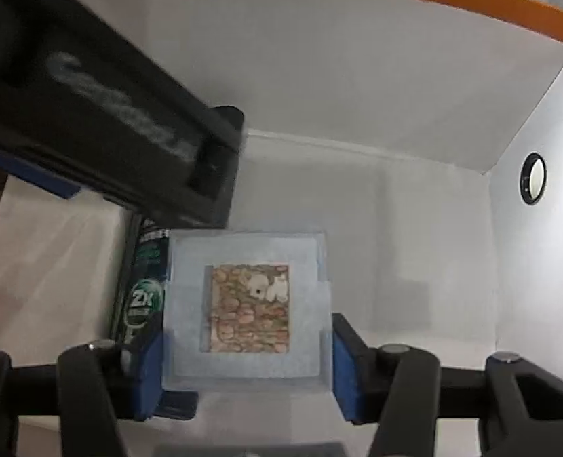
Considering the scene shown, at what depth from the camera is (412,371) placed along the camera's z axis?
9.0 centimetres

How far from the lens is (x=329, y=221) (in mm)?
243

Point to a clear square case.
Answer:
(246,305)

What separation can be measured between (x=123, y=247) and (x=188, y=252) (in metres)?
0.080

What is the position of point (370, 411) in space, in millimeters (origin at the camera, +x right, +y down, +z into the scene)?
(18, 36, 95)

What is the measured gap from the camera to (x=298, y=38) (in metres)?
0.198

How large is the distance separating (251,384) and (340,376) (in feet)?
0.076

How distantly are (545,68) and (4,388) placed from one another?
0.216 m

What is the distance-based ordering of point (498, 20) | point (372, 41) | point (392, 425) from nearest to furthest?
1. point (392, 425)
2. point (498, 20)
3. point (372, 41)

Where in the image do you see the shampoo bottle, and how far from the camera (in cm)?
(144, 289), 18.9 cm

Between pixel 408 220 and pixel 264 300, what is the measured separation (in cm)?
13.7

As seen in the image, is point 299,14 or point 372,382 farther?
point 299,14

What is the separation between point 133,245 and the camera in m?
0.202

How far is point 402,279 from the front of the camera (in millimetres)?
234

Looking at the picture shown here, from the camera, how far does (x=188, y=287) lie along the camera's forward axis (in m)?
0.130

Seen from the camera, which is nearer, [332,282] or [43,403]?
[43,403]

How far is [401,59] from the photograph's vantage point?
7.85 inches

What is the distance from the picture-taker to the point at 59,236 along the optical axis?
0.198 meters

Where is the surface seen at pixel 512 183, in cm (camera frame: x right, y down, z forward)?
(11.3, -2.1, 23.1)
